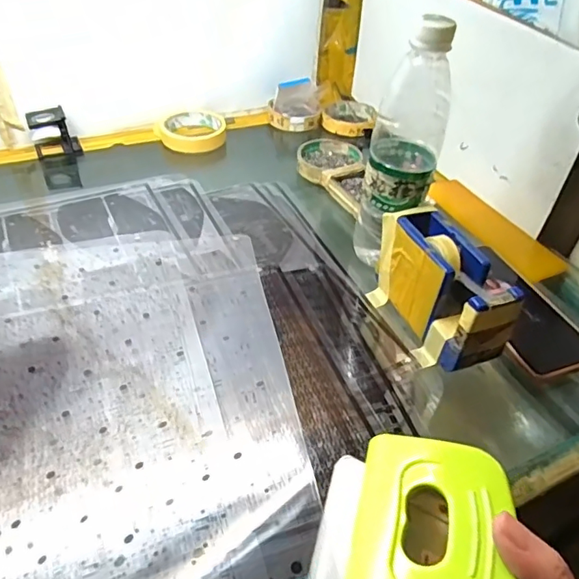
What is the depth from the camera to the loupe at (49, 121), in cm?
65.2
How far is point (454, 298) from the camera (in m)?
0.40
